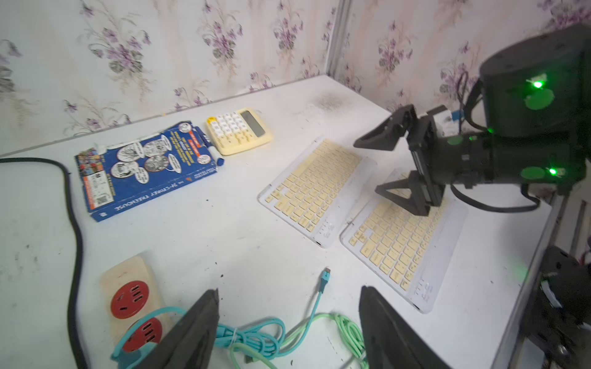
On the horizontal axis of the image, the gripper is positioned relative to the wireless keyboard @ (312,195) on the left.
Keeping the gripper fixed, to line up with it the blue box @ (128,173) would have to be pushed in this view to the right.
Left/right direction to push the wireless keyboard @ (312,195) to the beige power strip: left.
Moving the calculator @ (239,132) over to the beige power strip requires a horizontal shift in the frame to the left.
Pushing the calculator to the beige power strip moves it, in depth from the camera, closer
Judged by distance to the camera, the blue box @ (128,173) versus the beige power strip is farther.
